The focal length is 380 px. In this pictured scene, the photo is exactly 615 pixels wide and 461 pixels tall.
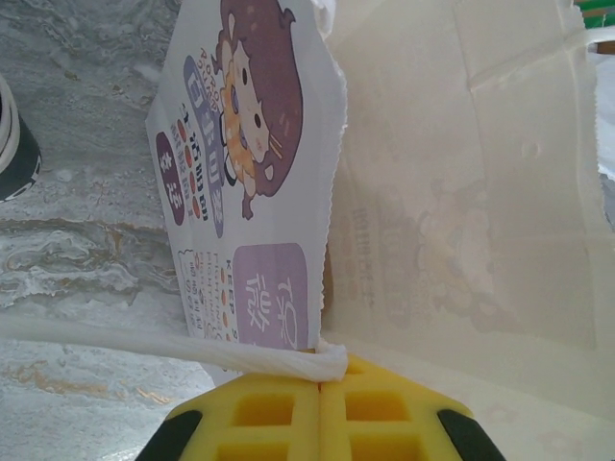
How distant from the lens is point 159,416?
31.4cm

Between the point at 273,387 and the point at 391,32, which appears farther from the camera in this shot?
the point at 391,32

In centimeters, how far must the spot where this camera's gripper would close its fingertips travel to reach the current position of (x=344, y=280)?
16.0

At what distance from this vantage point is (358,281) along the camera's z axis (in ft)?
0.789

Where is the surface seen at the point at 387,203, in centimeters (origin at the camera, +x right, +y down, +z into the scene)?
(4.5, -1.7, 22.6)

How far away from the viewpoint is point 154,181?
325mm

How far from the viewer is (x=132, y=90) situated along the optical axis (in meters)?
0.322

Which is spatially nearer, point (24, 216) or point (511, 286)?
point (511, 286)

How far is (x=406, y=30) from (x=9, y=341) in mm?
343

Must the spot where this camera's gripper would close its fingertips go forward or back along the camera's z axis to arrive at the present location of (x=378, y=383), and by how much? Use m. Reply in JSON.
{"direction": "back", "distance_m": 0.020}

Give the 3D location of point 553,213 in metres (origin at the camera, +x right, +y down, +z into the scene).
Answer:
(0.098, -0.007, 0.151)

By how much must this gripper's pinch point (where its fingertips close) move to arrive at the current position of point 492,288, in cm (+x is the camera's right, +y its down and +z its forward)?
(8.1, -0.9, 7.9)

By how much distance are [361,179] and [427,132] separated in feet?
0.167

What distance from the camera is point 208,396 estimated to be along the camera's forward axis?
68 millimetres

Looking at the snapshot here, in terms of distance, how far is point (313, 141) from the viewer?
8.7cm

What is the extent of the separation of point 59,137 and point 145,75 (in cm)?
8.9

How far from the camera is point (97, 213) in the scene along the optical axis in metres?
0.306

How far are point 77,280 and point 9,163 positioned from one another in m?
0.119

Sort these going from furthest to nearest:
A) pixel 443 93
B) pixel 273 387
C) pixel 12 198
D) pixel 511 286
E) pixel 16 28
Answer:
1. pixel 16 28
2. pixel 12 198
3. pixel 443 93
4. pixel 511 286
5. pixel 273 387

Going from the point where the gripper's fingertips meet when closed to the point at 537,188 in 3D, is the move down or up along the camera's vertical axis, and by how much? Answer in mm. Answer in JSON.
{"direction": "up", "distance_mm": 53}

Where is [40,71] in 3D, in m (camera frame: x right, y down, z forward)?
(-0.216, -0.127, 0.297)

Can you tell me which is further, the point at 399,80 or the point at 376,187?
the point at 376,187

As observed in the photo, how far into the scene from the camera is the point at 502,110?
0.545ft

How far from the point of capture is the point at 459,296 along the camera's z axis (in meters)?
0.184

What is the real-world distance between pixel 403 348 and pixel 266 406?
0.148 metres

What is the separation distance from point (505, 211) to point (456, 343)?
66 mm

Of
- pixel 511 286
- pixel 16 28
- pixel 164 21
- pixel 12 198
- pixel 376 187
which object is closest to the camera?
pixel 511 286
